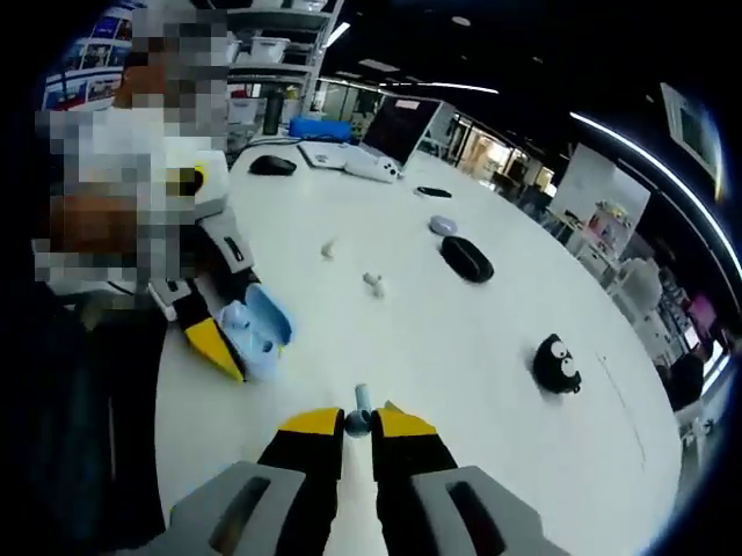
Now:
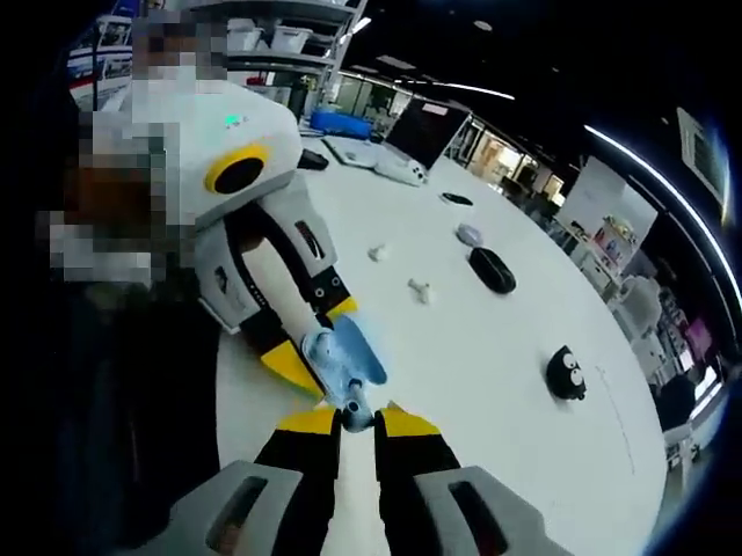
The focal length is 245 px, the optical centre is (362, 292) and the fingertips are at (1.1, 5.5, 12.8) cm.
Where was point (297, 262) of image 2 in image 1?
[224, 265]
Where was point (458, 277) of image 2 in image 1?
[426, 268]
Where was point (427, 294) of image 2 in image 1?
[381, 288]
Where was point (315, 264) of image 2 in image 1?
[237, 265]
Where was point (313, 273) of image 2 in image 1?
[234, 272]
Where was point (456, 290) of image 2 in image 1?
[423, 282]
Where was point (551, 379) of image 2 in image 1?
[537, 370]
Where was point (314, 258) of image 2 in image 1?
[237, 262]
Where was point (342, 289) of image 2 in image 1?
[256, 282]
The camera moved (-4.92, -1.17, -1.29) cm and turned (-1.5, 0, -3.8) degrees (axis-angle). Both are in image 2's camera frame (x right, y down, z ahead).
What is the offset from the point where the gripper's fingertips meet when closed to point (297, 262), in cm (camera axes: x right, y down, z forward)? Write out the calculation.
Match in image 1: (224, 265)
Lens distortion: too large to triangulate
Depth ≈ 14.0 cm
Right of the camera = (x - centre x) * depth / focal length = (297 - 362) * 14.0 / 245 = -3.7 cm
Down from the camera = (y - centre y) * depth / focal length = (262 - 292) * 14.0 / 245 = -1.7 cm
Offset = (right, down, depth) - fingertips = (-3.7, -1.7, 14.0) - (1.1, 5.5, 12.8) = (-4.8, -7.2, 1.2) cm
Would the fingertips close on that exact spot? no
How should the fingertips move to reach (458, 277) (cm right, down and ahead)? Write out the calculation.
Match in image 1: (426, 268)
Lens distortion: too large to triangulate
Depth ≈ 31.6 cm
Right of the camera ≈ 13.2 cm
Down from the camera ≈ -2.1 cm
Offset = (right, down, depth) - fingertips = (13.2, -2.1, 31.6) - (1.1, 5.5, 12.8) = (12.1, -7.6, 18.8) cm
Would the fingertips close on that exact spot? no
